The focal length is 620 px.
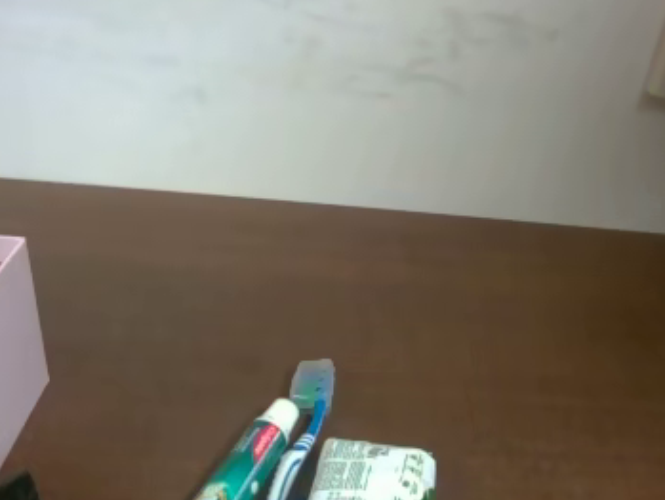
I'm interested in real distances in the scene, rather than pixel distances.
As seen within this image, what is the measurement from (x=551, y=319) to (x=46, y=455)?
36.4cm

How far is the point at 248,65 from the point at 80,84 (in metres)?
0.15

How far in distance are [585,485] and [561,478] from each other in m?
0.01

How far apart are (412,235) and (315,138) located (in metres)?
0.13

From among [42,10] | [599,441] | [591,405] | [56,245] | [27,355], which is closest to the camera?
[27,355]

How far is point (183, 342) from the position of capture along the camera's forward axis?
404 millimetres

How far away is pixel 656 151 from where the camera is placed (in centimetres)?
61.9

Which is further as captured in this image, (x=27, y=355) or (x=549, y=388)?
(x=549, y=388)

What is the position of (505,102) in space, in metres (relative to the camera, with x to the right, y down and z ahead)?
(0.165, -0.140, 0.591)

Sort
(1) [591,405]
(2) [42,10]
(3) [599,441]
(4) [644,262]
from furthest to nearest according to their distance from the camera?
(4) [644,262] → (2) [42,10] → (1) [591,405] → (3) [599,441]

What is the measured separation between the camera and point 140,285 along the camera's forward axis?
461 millimetres

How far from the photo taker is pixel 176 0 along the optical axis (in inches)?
21.29

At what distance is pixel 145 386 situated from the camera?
0.36 metres

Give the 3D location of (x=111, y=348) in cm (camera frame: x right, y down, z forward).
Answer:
(-14.1, 6.3, 39.2)

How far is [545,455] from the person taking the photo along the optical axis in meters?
0.35

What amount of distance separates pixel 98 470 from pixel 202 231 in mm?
275

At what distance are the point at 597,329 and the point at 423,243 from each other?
0.17 m

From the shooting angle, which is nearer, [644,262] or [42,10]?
[42,10]

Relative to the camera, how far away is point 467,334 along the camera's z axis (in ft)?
1.47

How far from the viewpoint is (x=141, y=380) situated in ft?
1.21

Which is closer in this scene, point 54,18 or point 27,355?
point 27,355

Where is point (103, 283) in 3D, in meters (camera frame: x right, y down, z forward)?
(-0.169, 0.025, 0.458)

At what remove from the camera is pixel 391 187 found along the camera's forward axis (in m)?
0.63
